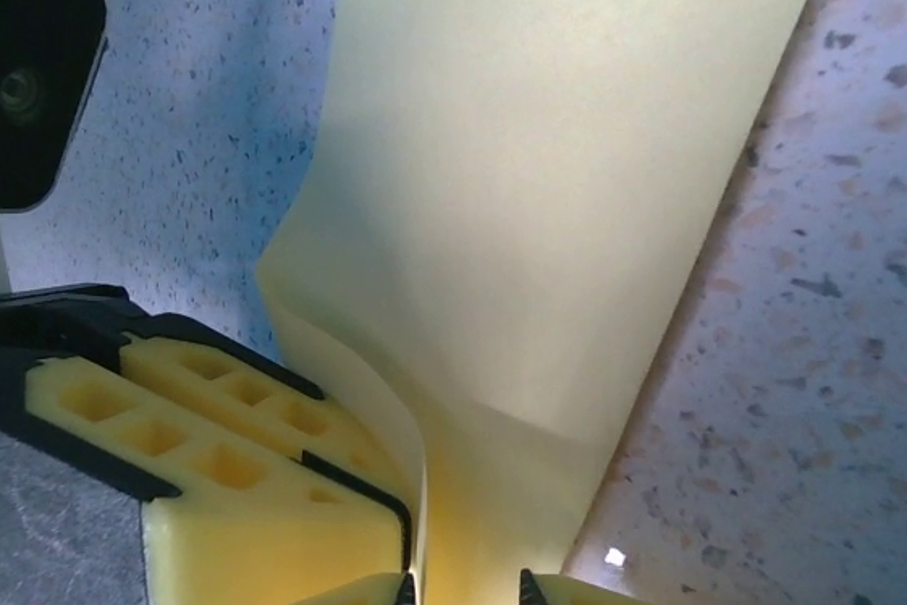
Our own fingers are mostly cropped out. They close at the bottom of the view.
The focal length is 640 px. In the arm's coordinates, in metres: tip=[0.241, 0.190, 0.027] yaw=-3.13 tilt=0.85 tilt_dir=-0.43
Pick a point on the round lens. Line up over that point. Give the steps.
Round lens: pixel (10, 88)
Where the gripper would land: (555, 561)
Offset right in the picture ≈ -0.065 m
Offset up in the picture ≈ 0.079 m
Picture right, in the arm's axes = (cos(yaw), sin(yaw)) = (cos(-3.13), sin(-3.13)) = (-1.000, -0.012)
Picture up, in the arm's axes = (-sin(yaw), cos(yaw)) = (0.012, -1.000)
Move = offset right * picture right + offset up * picture up = -0.065 * (-1.000, -0.012) + 0.079 * (0.012, -1.000) = (0.066, -0.078) m
Goal = tip + move = (0.241, 0.190) + (0.066, -0.078) = (0.307, 0.112) m
Length of the move = sqrt(0.066^2 + (-0.078)^2) = 0.102 m
Already lined up (within 0.02 m)? 0.102 >= 0.02, so no
